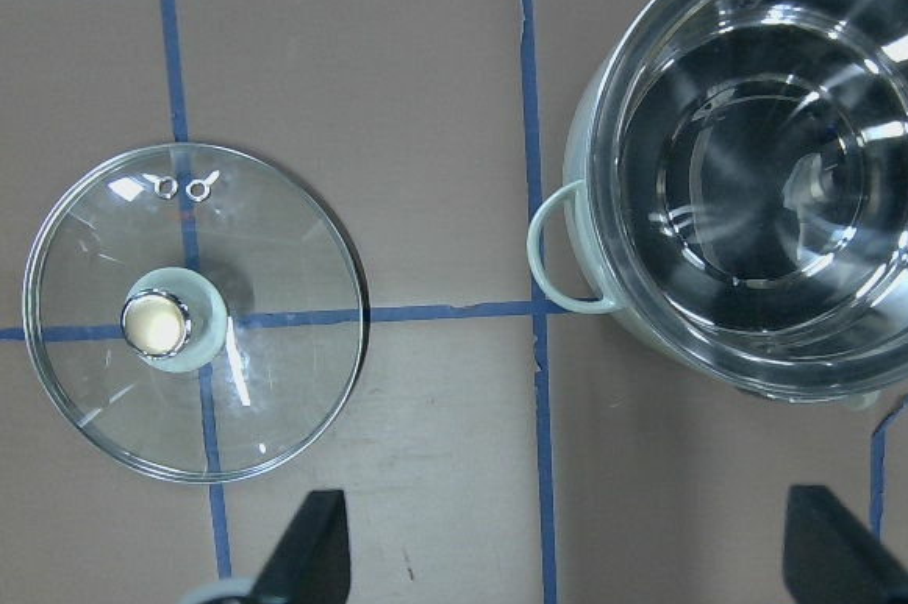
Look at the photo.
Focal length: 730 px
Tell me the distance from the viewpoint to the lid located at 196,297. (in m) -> 0.465 metres
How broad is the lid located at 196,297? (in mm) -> 237 millimetres
